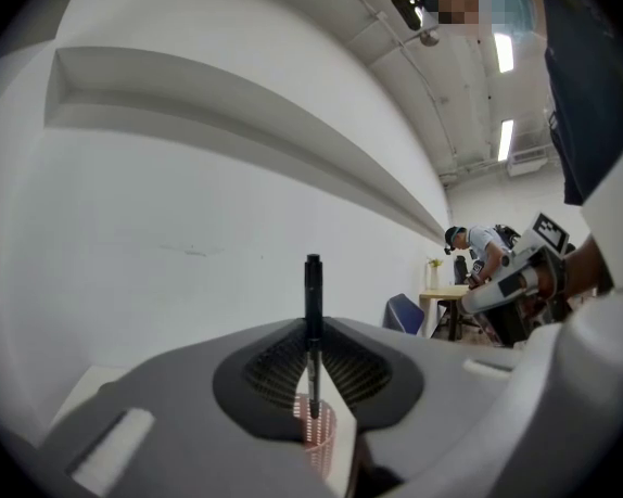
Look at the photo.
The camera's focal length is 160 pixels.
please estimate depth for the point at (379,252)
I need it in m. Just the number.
0.899

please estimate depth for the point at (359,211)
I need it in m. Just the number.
0.809

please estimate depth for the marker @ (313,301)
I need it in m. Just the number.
0.103

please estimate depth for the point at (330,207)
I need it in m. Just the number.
0.664

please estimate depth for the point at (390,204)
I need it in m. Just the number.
1.090

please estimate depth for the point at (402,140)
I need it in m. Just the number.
1.162

